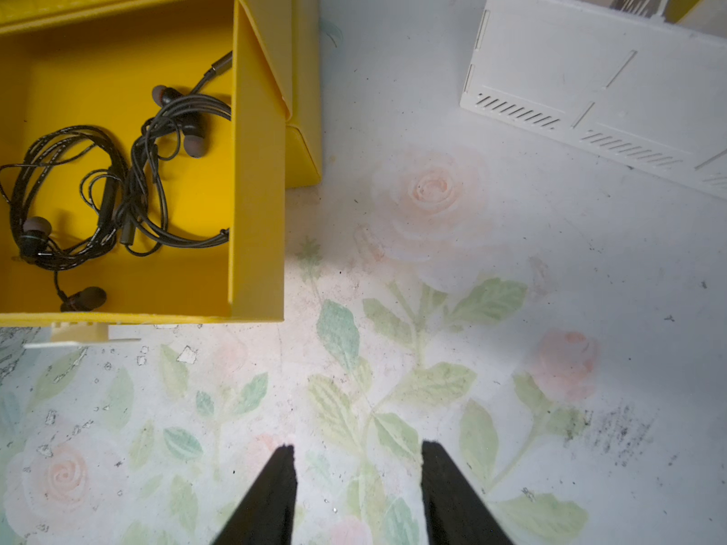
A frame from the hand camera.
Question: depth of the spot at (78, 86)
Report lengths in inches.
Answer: 7in

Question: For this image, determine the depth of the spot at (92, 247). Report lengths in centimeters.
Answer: 17cm

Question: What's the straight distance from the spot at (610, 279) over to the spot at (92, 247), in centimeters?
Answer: 34cm

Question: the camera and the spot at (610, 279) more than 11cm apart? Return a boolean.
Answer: true

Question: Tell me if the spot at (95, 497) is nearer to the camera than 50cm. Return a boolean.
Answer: true

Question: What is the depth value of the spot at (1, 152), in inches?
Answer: 7in

